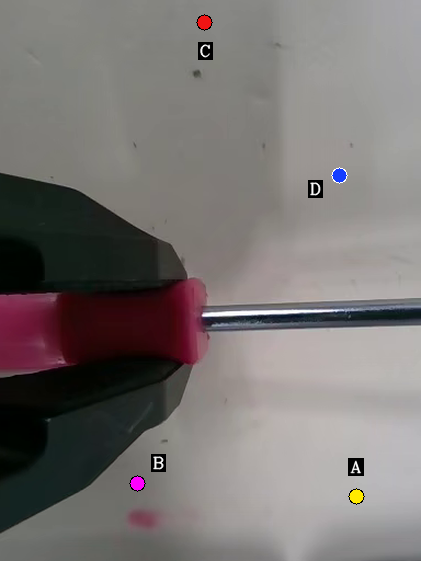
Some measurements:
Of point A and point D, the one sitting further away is point A.
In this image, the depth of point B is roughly 4.8 inches.
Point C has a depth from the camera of 3.8 inches.
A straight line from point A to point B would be 2.6 inches long.
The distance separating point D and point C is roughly 1.9 inches.
